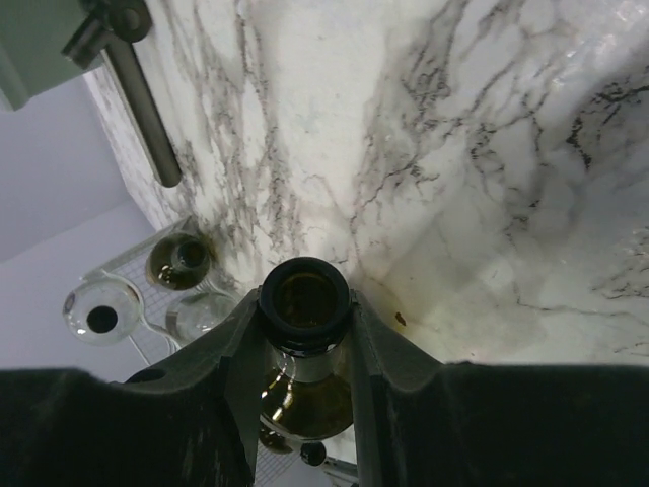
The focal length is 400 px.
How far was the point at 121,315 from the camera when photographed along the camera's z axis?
0.494m

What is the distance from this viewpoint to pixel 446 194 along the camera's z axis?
0.511 ft

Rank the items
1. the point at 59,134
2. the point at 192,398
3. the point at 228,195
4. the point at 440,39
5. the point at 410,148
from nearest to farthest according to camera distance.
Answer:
1. the point at 192,398
2. the point at 440,39
3. the point at 410,148
4. the point at 228,195
5. the point at 59,134

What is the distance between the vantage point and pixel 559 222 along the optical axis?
125mm

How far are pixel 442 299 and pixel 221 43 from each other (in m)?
0.190

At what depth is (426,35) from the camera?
12.6 centimetres

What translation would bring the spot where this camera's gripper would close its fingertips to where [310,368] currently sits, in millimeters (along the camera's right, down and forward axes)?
(-1, 27, 2)

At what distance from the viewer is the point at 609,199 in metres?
0.109

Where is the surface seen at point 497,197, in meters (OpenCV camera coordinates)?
(0.059, -0.017, 0.138)

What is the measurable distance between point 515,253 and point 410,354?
80mm

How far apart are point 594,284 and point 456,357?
98mm

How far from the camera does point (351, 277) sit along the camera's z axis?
259 mm

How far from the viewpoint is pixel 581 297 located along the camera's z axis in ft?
0.435

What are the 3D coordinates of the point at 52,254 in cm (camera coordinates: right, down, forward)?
(-61.0, 1.7, 87.0)

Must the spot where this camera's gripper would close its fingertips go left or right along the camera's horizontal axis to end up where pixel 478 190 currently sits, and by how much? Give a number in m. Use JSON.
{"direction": "right", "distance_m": 0.060}

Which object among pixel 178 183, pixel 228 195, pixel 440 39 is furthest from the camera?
pixel 178 183

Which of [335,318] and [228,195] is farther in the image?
[228,195]

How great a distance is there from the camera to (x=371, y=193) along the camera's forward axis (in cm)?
19.3

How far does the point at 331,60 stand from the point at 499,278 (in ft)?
0.372

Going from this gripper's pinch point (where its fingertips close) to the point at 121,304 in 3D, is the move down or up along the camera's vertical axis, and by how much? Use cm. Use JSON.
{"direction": "down", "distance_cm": 5.4}

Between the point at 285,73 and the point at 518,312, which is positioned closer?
the point at 518,312

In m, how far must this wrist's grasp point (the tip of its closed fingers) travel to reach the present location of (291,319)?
0.011

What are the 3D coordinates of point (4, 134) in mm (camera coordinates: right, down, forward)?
(-514, -178, 625)

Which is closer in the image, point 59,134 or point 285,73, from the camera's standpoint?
point 285,73

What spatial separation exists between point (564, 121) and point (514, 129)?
0.015 metres

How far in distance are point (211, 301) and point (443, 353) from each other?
1.293 ft

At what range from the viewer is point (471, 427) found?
0.040 m
